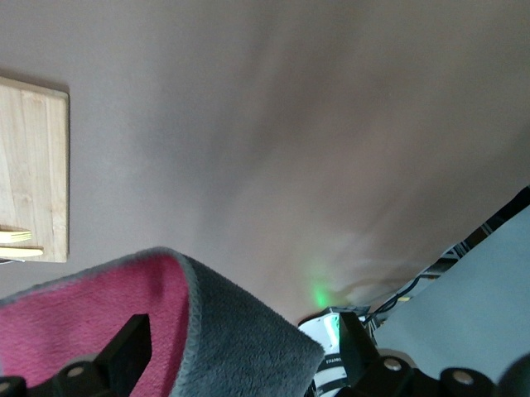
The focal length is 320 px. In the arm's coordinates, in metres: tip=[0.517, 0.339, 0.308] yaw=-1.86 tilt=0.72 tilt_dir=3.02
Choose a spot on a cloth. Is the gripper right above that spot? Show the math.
Cloth: pixel (233, 332)
Spot straight below the gripper: (214, 59)
Error right in the image ≈ -0.007 m (measured parallel to the ground, though from here the point appears right of the landing spot)
Error up in the image ≈ -0.004 m
Image right, in the arm's axes = (cos(yaw), sin(yaw)) = (cos(-1.86), sin(-1.86)) = (-0.285, -0.958)
Image up, in the arm's axes = (-sin(yaw), cos(yaw)) = (0.958, -0.285)
Move = error right × image right + error up × image up = -0.007 × (-0.285, -0.958) + (-0.004) × (0.958, -0.285) = (-0.002, 0.008) m
Goal = tip + move = (0.517, 0.339) + (-0.002, 0.008) = (0.515, 0.347) m
Distance to move = √((-0.002)² + 0.008²) = 0.008 m
Lined up (within 0.02 m)? 0.008 < 0.02, so yes
